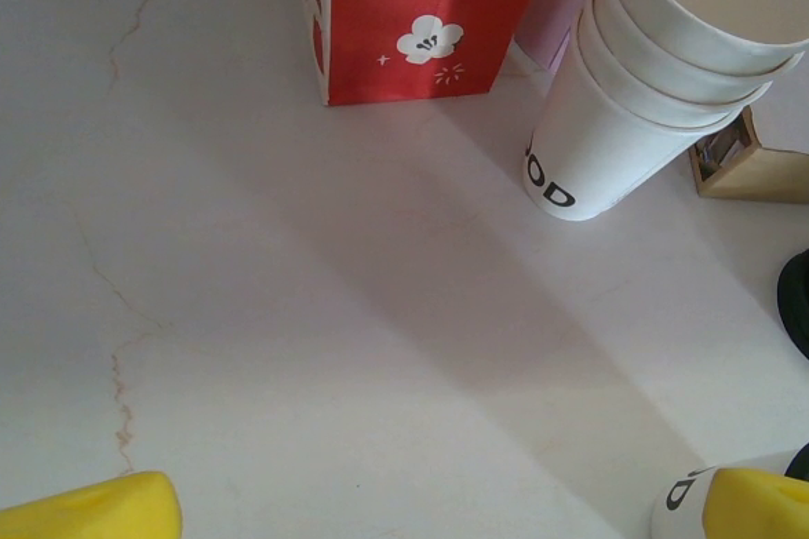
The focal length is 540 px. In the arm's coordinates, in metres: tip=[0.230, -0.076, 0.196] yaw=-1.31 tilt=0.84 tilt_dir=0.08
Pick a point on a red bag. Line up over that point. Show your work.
Red bag: at (398, 35)
Going straight down, the gripper lands at: (368, 508)
Offset right in the picture ≈ 0.003 m
Offset up in the picture ≈ 0.232 m
Picture right, in the arm's axes = (cos(yaw), sin(yaw)) = (cos(-1.31), sin(-1.31)) = (0.258, -0.966)
Picture up, in the arm's axes = (-sin(yaw), cos(yaw)) = (0.966, 0.258)
Move = offset right * picture right + offset up * picture up = 0.003 * (0.258, -0.966) + 0.232 * (0.966, 0.258) = (0.225, 0.057) m
New position = tip + move = (0.230, -0.076) + (0.225, 0.057) = (0.455, -0.019) m
Length of the move = sqrt(0.225^2 + 0.057^2) = 0.232 m
Lined up to begin with (within 0.02 m)? 0.232 >= 0.02, so no
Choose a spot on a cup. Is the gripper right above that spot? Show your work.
Cup: at (729, 21)
Going straight down, the gripper lands at: (368, 508)
Offset right in the picture ≈ 0.109 m
Offset up in the picture ≈ 0.155 m
Picture right, in the arm's axes = (cos(yaw), sin(yaw)) = (cos(-1.31), sin(-1.31)) = (0.258, -0.966)
Picture up, in the arm's axes = (-sin(yaw), cos(yaw)) = (0.966, 0.258)
Move = offset right * picture right + offset up * picture up = 0.109 * (0.258, -0.966) + 0.155 * (0.966, 0.258) = (0.178, -0.065) m
New position = tip + move = (0.230, -0.076) + (0.178, -0.065) = (0.408, -0.141) m
Length of the move = sqrt(0.178^2 + (-0.065)^2) = 0.189 m
Lined up (within 0.02 m)? 0.189 >= 0.02, so no
